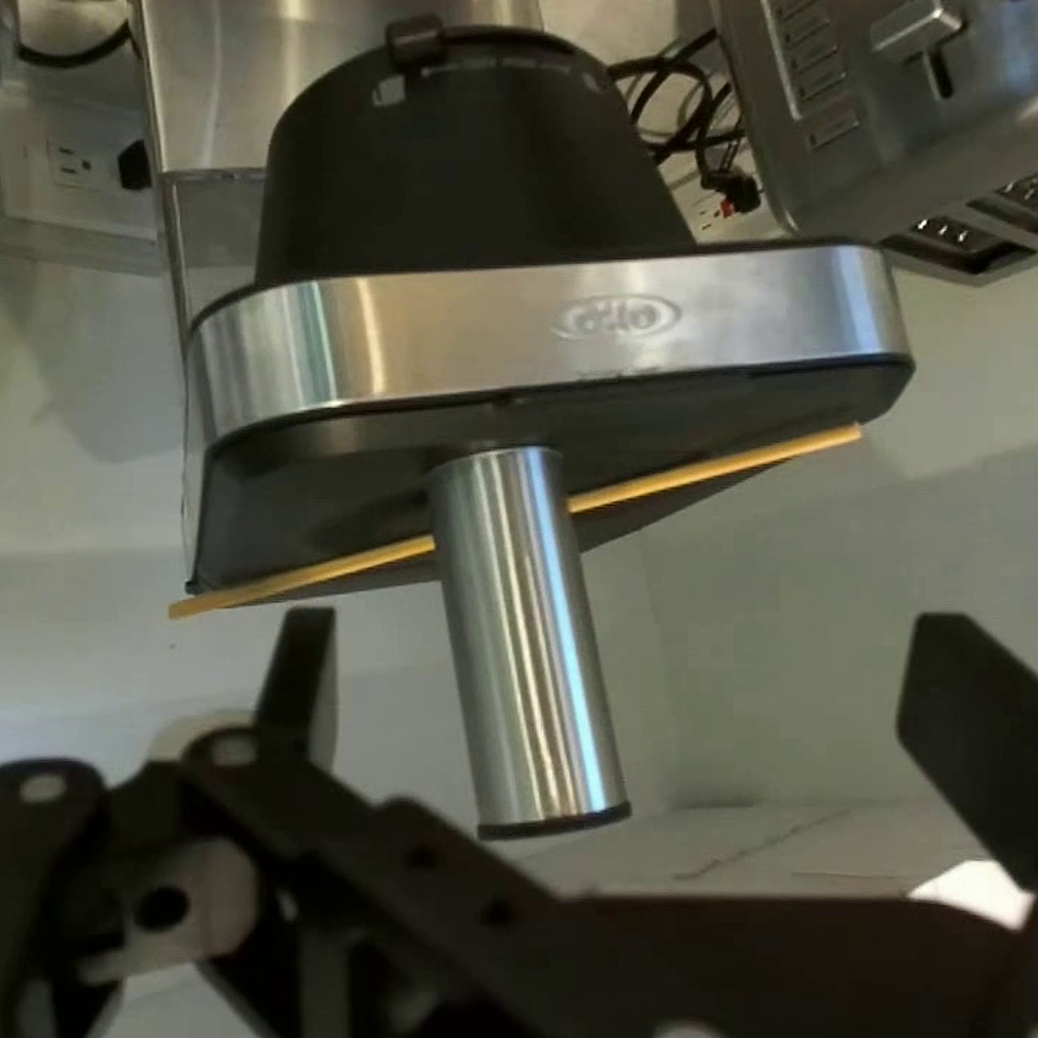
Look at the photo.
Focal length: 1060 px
> Keeping the shiny steel cylinder located at (x=531, y=650) where it is, which way must the wooden stick located at (x=714, y=469) be moved to reach it, right or left? Format: JSON
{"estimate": "left"}
> For reaching the wooden stick located at (x=714, y=469), does the shiny steel cylinder located at (x=531, y=650) go up or down in the picture? Format: JSON
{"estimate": "up"}
> Is the 5.8 centimetres finger gap wide enough to fit the shiny steel cylinder located at (x=531, y=650)? Format: JSON
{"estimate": true}
